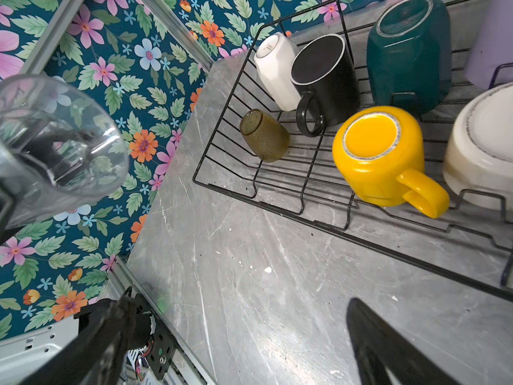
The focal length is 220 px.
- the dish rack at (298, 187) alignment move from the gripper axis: 4.5 in right, 3.6 in down
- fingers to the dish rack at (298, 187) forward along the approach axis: 11.2 in
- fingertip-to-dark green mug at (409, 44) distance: 11.1 in
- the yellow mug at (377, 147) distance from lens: 8.2 in
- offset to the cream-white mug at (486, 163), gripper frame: 7.9 in right, 1.0 in up, 3.8 in forward
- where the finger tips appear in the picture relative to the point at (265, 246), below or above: below
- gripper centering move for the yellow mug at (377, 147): 5.4 in right, 0.9 in up
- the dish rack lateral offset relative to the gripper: 4.5 in right
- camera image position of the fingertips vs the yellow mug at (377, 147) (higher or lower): lower
